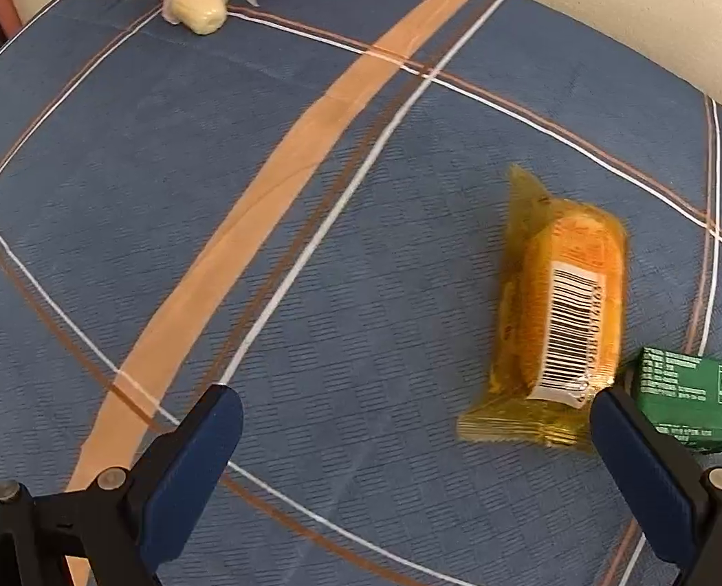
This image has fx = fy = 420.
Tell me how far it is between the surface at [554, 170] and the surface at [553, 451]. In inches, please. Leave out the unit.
5.6

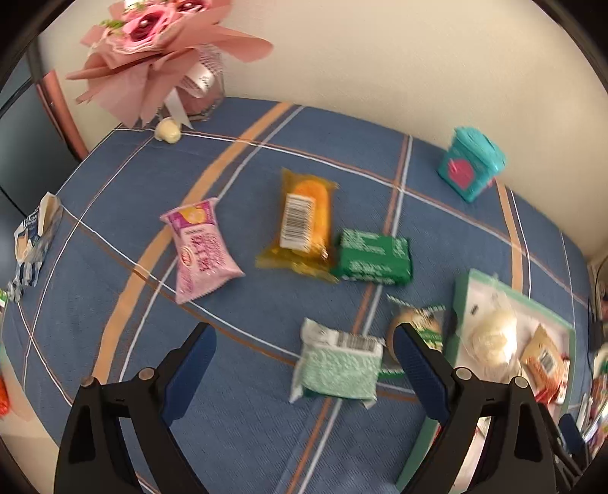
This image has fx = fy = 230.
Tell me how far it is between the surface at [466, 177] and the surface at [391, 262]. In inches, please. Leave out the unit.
7.8

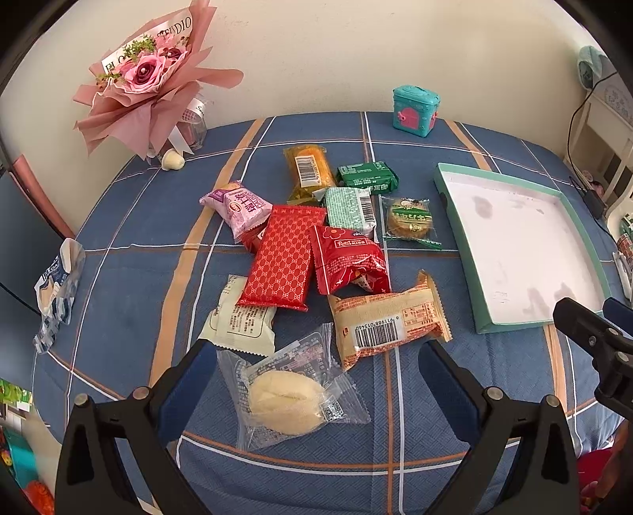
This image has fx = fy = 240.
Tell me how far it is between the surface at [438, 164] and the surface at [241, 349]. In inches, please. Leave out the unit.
12.7

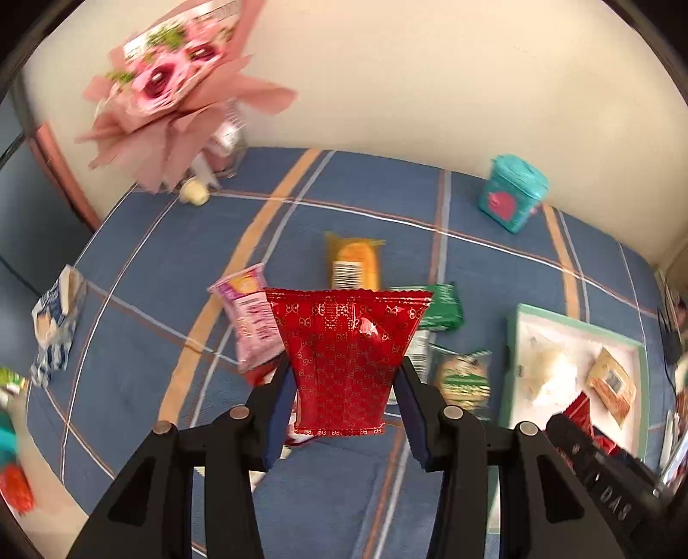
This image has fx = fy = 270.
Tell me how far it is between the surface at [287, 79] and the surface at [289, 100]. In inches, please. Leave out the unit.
5.6

